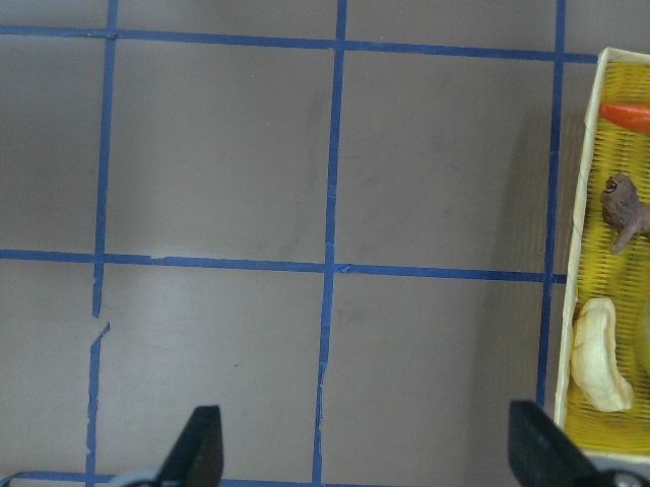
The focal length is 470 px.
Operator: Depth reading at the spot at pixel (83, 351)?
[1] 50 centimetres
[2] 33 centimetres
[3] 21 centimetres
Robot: 1
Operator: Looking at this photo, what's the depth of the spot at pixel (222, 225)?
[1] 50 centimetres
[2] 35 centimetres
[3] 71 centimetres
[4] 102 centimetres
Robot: 1
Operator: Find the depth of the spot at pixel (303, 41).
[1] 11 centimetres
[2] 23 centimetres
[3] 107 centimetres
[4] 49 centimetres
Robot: 4
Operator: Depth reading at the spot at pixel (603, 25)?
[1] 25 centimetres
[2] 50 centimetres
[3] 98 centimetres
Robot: 2
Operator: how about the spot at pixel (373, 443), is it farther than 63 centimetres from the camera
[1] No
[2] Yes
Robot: 1
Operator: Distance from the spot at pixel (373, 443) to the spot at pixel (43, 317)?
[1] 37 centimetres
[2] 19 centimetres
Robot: 1
